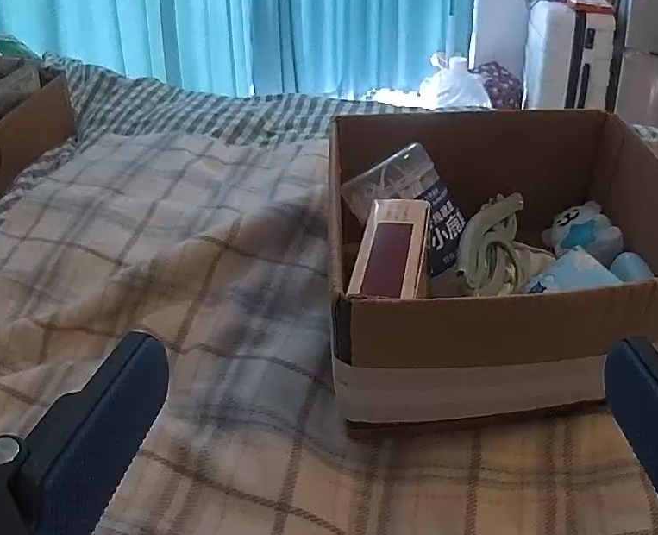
Question: Pick the farther one: the spot at pixel (461, 71) or the spot at pixel (523, 56).
Options: the spot at pixel (461, 71) | the spot at pixel (523, 56)
Answer: the spot at pixel (523, 56)

Question: Estimate the camera's range to the spot at pixel (466, 285).
Options: 157 mm | 307 mm
Answer: 307 mm

Question: Tell me how far it is between the spot at pixel (32, 0) and the spot at pixel (466, 285).
Options: 1015 mm | 357 mm | 505 mm | 716 mm
Answer: 1015 mm

